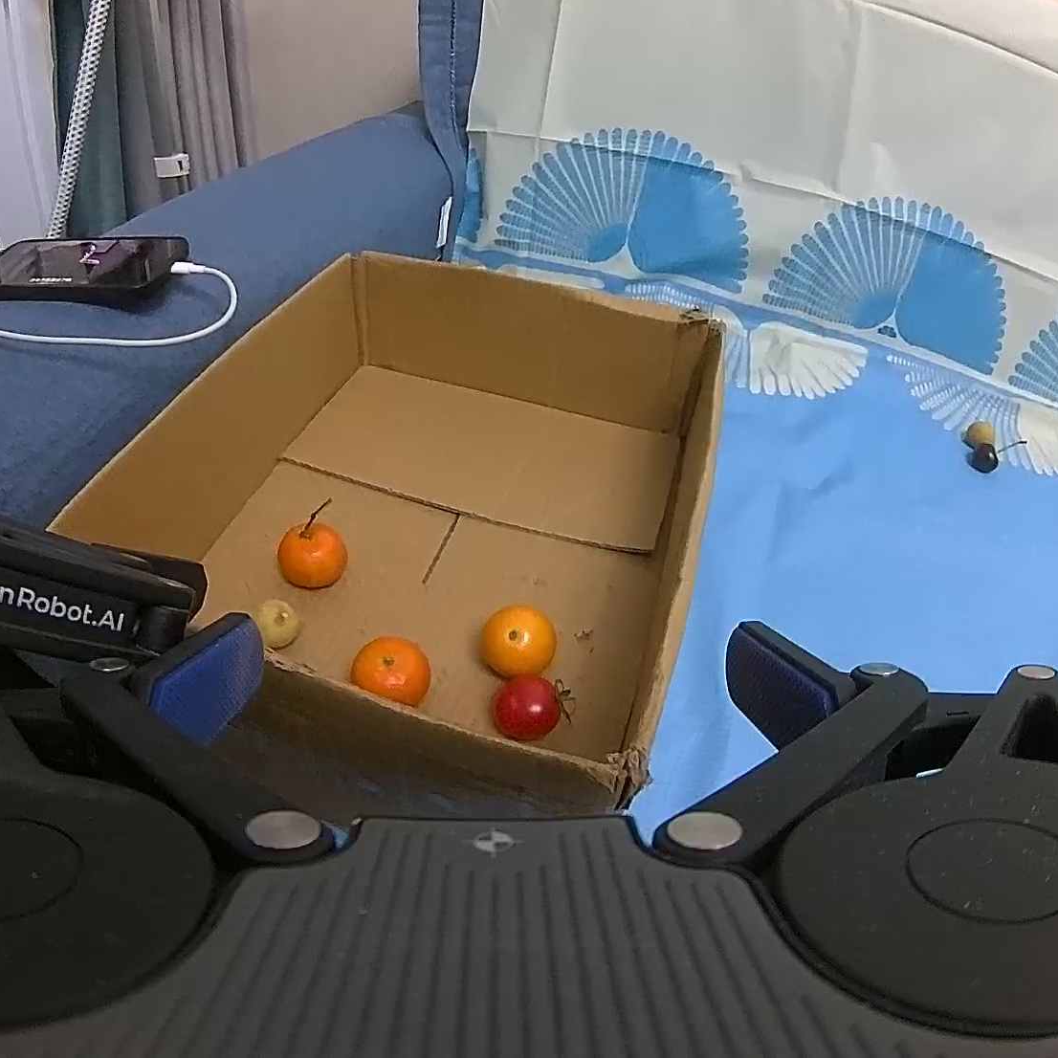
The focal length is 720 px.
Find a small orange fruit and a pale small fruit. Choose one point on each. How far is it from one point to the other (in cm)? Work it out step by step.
Small orange fruit: pixel (515, 636), depth ≈ 34.3 cm
Pale small fruit: pixel (275, 619), depth ≈ 36.1 cm
Gap across the image ≈ 12.6 cm
Depth gap = 36.1 - 34.3 = 1.8 cm
Distance = sqrt(gap across the image^2 + depth gap^2) = sqrt(12.6^2 + 1.8^2) = 12.7 cm
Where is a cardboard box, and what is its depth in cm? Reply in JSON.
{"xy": [499, 438], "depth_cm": 51.8}
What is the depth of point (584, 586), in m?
0.41
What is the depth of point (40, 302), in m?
0.39
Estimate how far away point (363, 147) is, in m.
0.68
